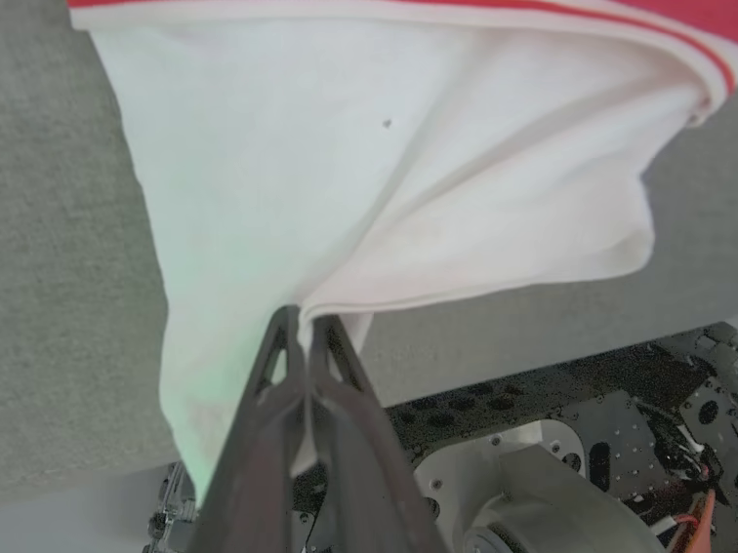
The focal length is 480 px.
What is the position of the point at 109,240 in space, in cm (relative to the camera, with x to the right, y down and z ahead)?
(-7.1, -1.0, 12.3)

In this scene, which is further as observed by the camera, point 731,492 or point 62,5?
point 731,492

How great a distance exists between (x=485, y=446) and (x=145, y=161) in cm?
42.3

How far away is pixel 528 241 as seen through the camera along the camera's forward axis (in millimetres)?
156

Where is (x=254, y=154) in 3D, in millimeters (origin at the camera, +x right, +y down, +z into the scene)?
(-30, -32, 123)

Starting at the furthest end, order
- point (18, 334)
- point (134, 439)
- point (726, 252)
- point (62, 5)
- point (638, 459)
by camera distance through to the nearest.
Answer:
point (638, 459)
point (726, 252)
point (134, 439)
point (18, 334)
point (62, 5)

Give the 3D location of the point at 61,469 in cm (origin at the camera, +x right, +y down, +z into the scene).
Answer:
(-10.2, 6.5, 14.6)

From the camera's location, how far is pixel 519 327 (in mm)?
185

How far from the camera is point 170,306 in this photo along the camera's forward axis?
5.28 inches

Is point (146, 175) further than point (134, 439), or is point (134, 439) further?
point (134, 439)

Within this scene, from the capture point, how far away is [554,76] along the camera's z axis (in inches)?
5.66

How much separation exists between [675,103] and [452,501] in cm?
39.8

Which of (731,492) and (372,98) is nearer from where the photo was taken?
(372,98)

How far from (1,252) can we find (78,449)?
0.071 m

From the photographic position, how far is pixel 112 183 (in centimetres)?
11.8

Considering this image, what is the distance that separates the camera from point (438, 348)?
17.7 cm

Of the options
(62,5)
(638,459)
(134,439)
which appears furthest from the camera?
(638,459)

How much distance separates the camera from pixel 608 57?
147 millimetres

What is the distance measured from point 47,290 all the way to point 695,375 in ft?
1.956

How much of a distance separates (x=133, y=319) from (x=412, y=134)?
0.096 meters

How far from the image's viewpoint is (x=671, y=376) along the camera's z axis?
53.6 centimetres

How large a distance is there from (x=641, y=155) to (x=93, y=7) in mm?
160

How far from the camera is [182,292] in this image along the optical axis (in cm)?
13.3
